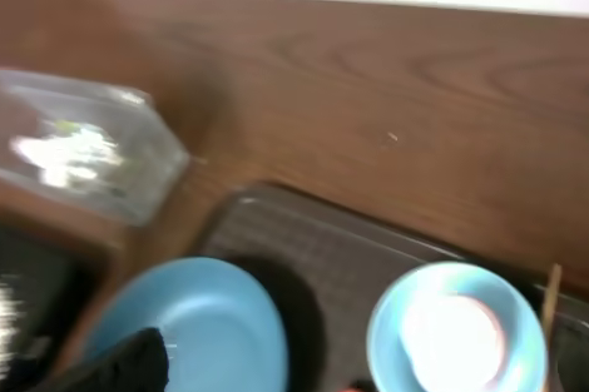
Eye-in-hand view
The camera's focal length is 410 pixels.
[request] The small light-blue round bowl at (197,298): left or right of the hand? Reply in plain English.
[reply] Left for the small light-blue round bowl at (197,298).
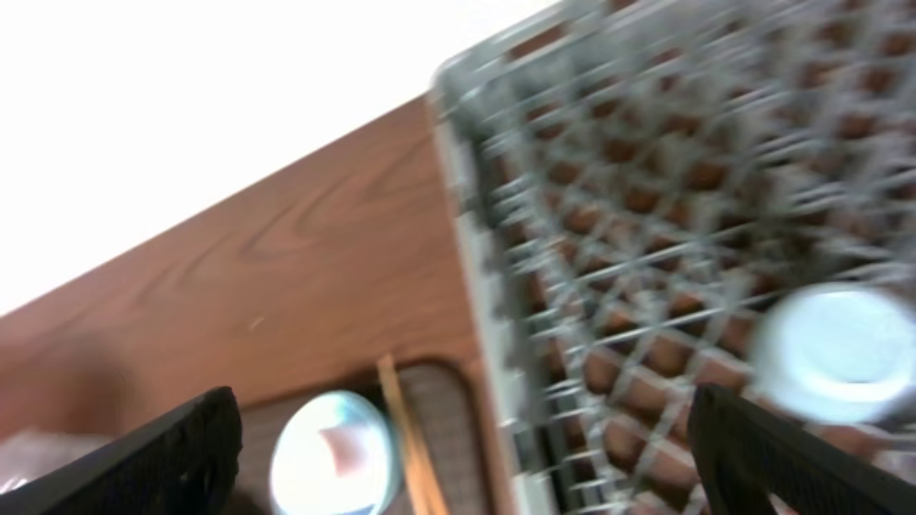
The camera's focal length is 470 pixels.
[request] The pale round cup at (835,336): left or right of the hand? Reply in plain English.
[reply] Right for the pale round cup at (835,336).
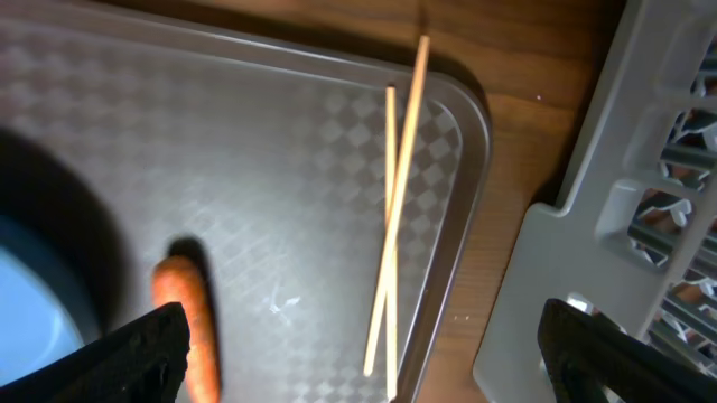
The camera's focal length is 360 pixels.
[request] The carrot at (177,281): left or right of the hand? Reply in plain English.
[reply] Left for the carrot at (177,281).
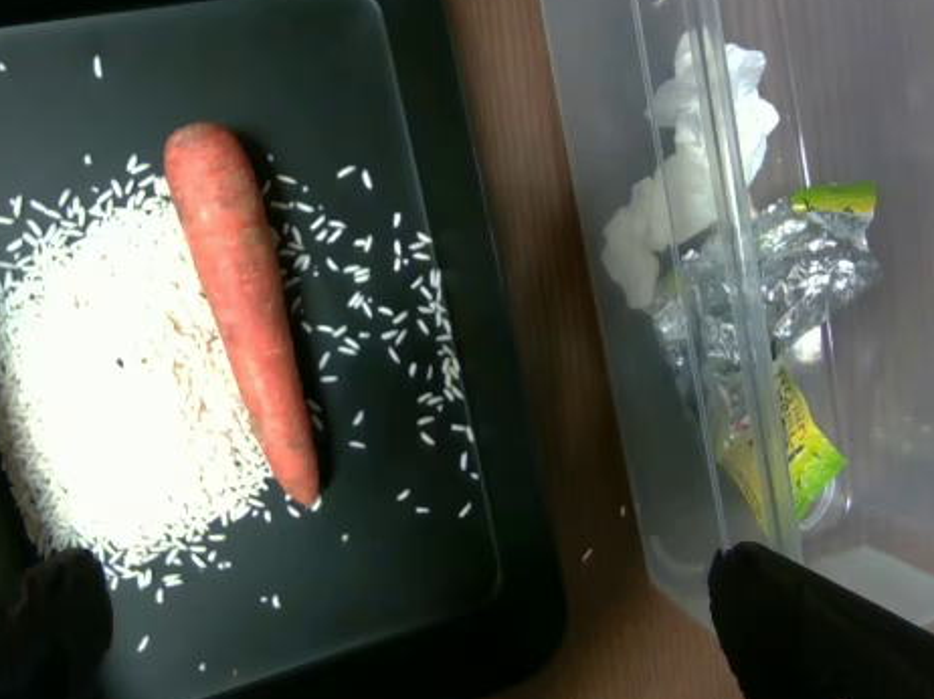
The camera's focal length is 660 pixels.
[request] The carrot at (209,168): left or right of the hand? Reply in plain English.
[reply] Left for the carrot at (209,168).
